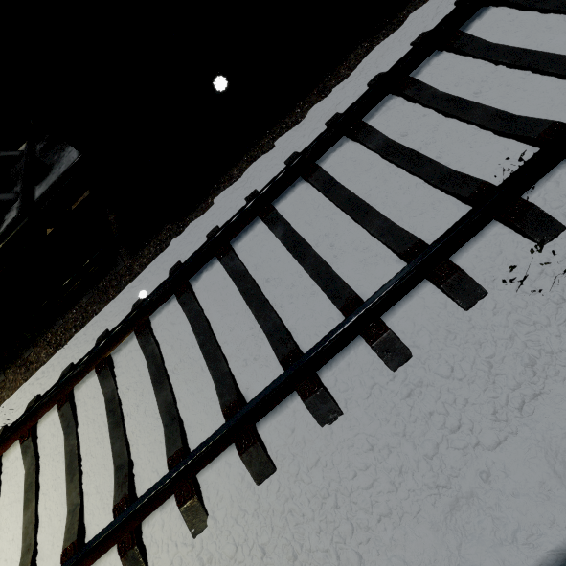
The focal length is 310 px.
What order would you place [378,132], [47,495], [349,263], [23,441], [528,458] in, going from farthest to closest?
1. [23,441]
2. [47,495]
3. [378,132]
4. [349,263]
5. [528,458]

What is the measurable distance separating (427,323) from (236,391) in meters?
1.91

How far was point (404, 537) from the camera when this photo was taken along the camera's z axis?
220 cm

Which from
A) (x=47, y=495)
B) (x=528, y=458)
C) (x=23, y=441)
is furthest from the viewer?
(x=23, y=441)

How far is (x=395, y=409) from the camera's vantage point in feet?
8.01

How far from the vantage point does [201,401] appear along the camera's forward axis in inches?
132

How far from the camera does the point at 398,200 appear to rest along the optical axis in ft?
10.4

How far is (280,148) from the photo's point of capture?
4.61 m

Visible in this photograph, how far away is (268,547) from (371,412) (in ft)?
4.45

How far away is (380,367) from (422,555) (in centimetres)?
124

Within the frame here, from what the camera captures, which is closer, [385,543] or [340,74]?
[385,543]

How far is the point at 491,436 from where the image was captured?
2160 millimetres

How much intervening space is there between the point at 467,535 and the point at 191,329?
10.4 feet

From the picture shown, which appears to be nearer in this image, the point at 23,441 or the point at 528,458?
the point at 528,458

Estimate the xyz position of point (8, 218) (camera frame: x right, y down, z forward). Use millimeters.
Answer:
(-3898, -923, 4403)

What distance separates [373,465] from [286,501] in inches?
31.1

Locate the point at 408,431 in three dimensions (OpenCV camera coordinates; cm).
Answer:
(96, 113, 236)

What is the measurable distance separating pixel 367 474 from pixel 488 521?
79 centimetres

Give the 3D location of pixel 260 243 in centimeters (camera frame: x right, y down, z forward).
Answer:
(-28, -51, 387)

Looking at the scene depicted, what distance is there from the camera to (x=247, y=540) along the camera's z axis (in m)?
2.61

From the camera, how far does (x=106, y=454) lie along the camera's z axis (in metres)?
3.72

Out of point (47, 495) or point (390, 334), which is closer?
point (390, 334)

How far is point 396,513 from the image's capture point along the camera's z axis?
88.7 inches
